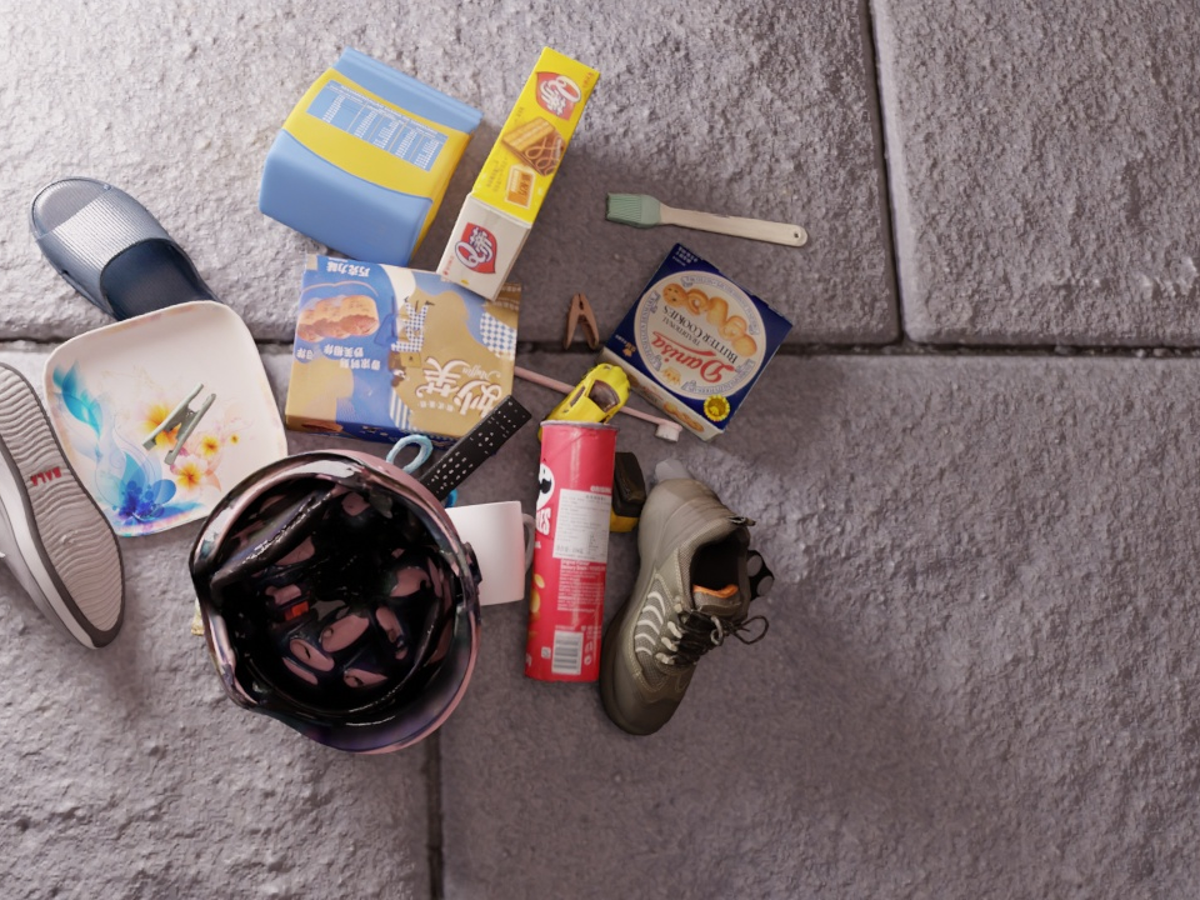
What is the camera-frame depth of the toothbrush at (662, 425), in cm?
111.8
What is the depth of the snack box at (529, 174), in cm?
106.3
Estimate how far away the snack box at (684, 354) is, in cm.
113.2
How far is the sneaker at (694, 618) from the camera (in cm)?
100.5
